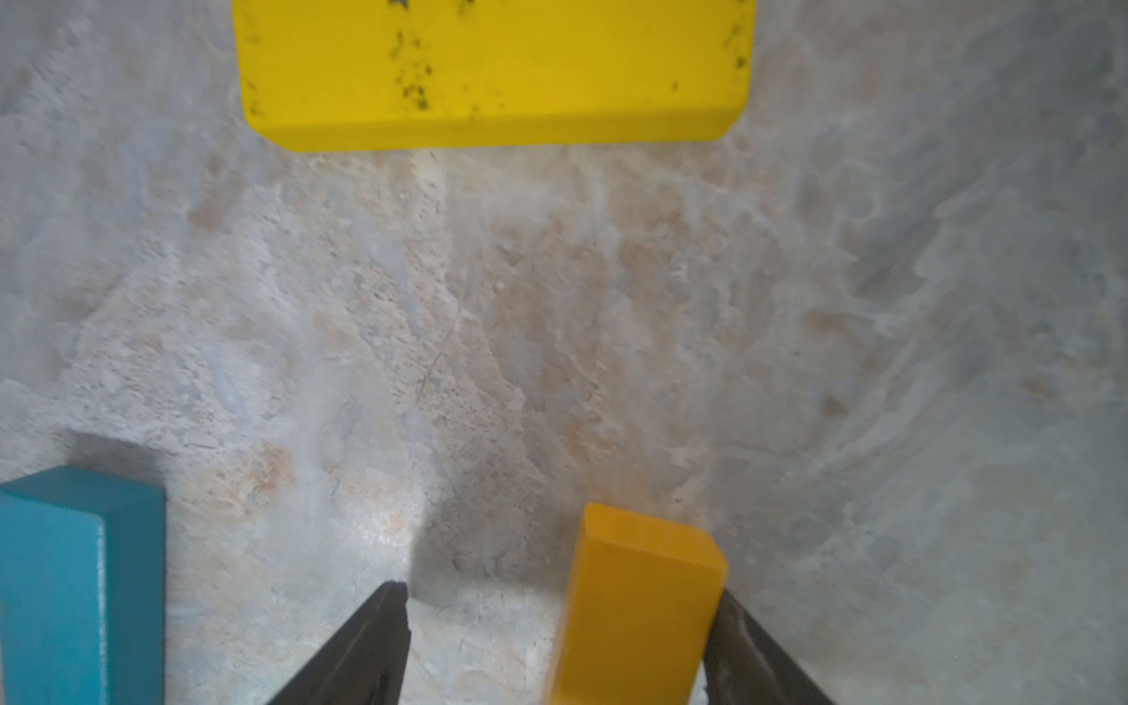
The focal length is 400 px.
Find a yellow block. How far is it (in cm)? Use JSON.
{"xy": [362, 74], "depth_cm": 7.3}
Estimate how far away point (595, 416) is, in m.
0.092
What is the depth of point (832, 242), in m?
0.082
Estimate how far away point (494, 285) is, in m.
0.089
